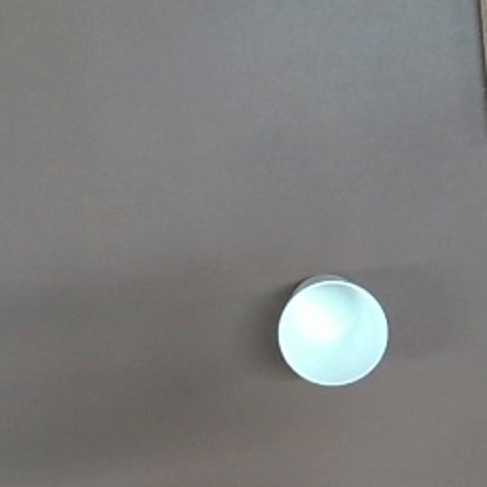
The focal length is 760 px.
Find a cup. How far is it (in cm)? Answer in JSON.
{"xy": [334, 326], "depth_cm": 56.0}
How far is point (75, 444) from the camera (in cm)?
64.9
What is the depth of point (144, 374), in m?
0.631
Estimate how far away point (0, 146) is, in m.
0.581
